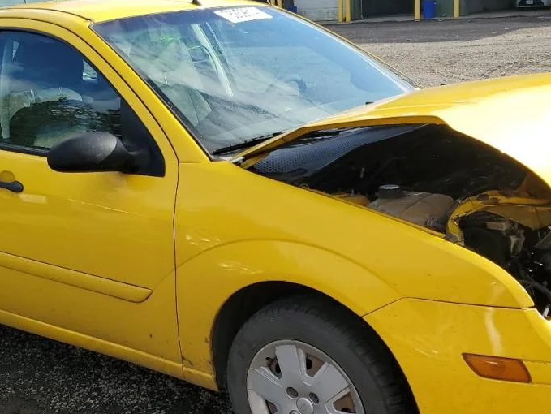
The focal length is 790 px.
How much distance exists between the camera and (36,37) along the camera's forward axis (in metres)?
3.54

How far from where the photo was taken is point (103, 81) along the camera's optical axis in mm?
3241

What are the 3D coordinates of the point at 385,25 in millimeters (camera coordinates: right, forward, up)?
(4433, 32624, 7268)

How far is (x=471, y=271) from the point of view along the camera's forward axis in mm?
2314

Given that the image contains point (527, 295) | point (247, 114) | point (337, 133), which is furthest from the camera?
point (247, 114)

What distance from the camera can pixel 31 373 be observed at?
3.93 metres

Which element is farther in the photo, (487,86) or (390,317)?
(487,86)

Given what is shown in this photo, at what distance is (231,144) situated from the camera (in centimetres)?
307

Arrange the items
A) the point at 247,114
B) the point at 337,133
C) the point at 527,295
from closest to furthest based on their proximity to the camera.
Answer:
the point at 527,295
the point at 337,133
the point at 247,114

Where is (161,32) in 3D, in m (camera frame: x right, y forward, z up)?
(-0.51, 3.53, 0.77)

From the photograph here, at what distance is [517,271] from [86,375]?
89.9 inches

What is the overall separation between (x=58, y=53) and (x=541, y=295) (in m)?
2.22

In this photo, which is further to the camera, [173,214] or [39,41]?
[39,41]

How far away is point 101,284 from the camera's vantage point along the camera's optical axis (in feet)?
10.5

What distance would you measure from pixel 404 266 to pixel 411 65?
14623 millimetres

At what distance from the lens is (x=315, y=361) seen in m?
2.66

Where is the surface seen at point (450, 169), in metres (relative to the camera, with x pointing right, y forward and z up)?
(0.65, 2.97, 0.14)

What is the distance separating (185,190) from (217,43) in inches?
39.2

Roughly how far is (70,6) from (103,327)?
1509 mm

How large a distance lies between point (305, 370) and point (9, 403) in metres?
1.71

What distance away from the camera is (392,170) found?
2.94m

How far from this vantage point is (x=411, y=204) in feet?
8.72
